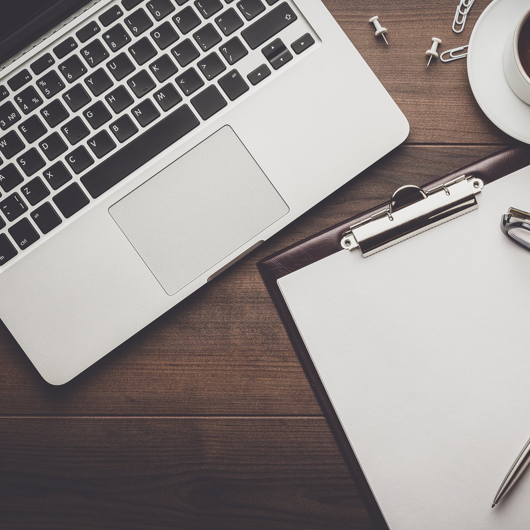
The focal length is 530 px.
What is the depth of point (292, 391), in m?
0.404
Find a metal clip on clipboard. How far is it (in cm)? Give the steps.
Pixel: (413, 214)
Endpoints: (342, 246), (481, 183)
Size in pixels = √((481 - 342)² + (246 - 183)²) = 153 px
True size ≈ 10.9 cm
Distance from the camera = focal length × true size / size in pixels = 530 × 10.9 / 153 = 37.8 cm
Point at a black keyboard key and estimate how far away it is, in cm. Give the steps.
Pixel: (139, 151)
Endpoints: (87, 188), (191, 113)
Size in pixels = √((191 - 87)² + (188 - 113)²) = 128 px
True size ≈ 9.0 cm
Distance from the camera = focal length × true size / size in pixels = 530 × 9.0 / 128 = 37.3 cm
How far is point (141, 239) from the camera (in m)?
0.374
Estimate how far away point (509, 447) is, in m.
0.383
